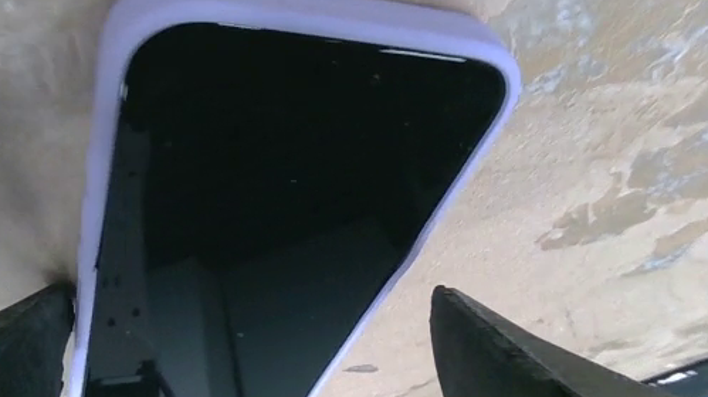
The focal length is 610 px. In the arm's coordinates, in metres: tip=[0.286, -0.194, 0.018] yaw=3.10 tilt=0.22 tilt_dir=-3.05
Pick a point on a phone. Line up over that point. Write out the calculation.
Phone: at (305, 105)
Going straight down, the gripper lands at: (249, 291)
Error right in the picture ≈ 0.011 m
Error up in the picture ≈ 0.057 m
Picture right, in the arm's axes = (cos(yaw), sin(yaw)) = (cos(3.10), sin(3.10)) = (-0.999, 0.042)
Picture up, in the arm's axes = (-sin(yaw), cos(yaw)) = (-0.042, -0.999)
Move = error right × picture right + error up × picture up = 0.011 × (-0.999, 0.042) + 0.057 × (-0.042, -0.999) = (-0.013, -0.056) m
Target = tip + move = (0.286, -0.194) + (-0.013, -0.056) = (0.273, -0.250) m
Length of the move = √((-0.013)² + (-0.056)²) = 0.057 m
Lined up before the move (within 0.02 m)? 0.057 ≥ 0.02, so no
